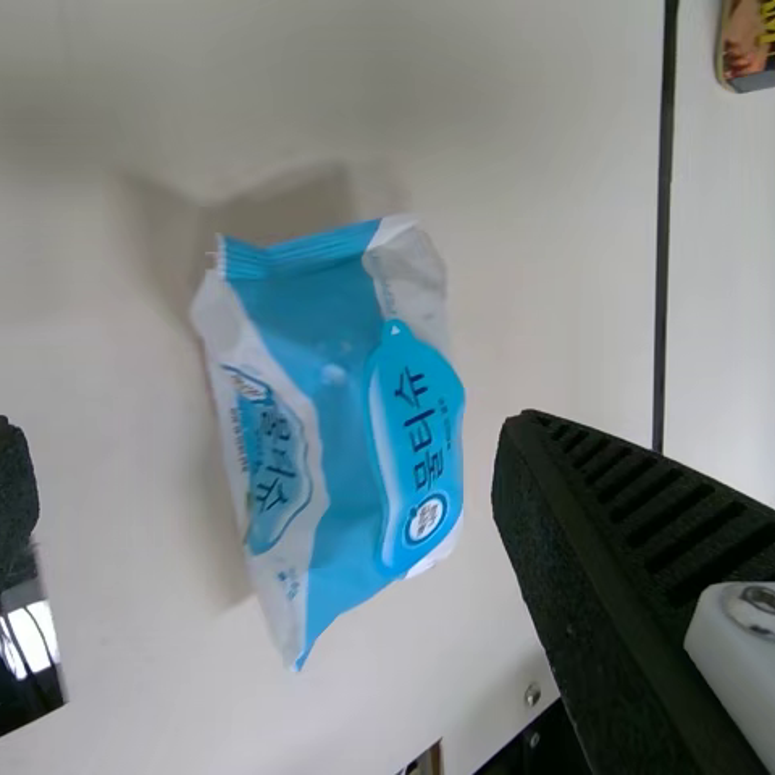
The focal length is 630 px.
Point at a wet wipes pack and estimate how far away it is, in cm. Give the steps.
Pixel: (320, 326)
Endpoints: (308, 236), (368, 598)
Size in pixels = √((368 - 308)² + (598 - 236)²) = 367 px
Real size ≈ 10.3 cm
Depth = focal length · real size / size in pixels = 630 · 10.3 / 367 = 17.7 cm
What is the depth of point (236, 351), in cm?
16.6
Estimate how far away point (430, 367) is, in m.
0.169
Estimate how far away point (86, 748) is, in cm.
19.7
